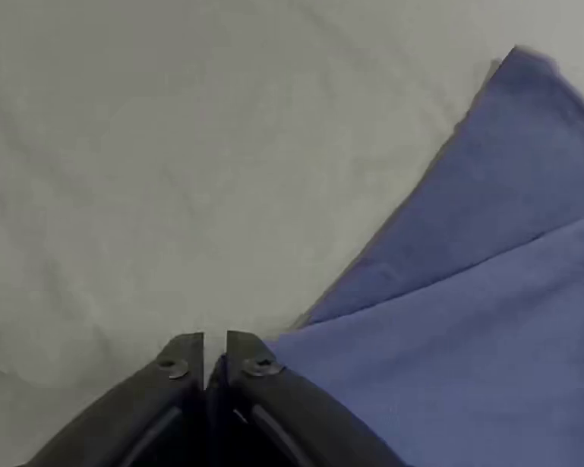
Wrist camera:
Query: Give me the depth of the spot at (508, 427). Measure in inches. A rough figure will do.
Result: Roughly 7 inches from the viewpoint.
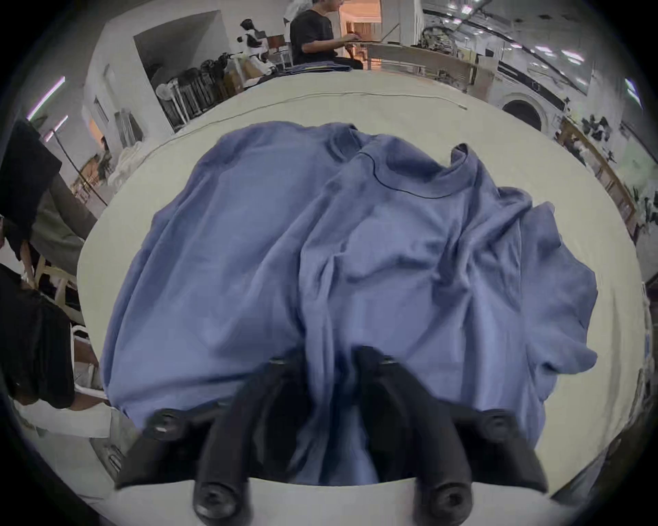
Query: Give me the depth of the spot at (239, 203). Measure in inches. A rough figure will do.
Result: Roughly 6 inches from the viewpoint.
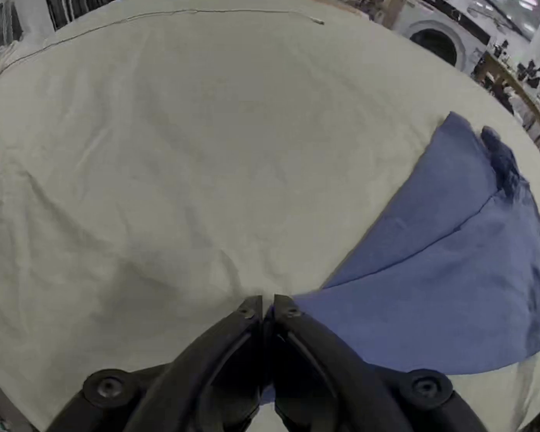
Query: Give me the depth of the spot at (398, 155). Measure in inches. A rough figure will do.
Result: Roughly 8 inches from the viewpoint.
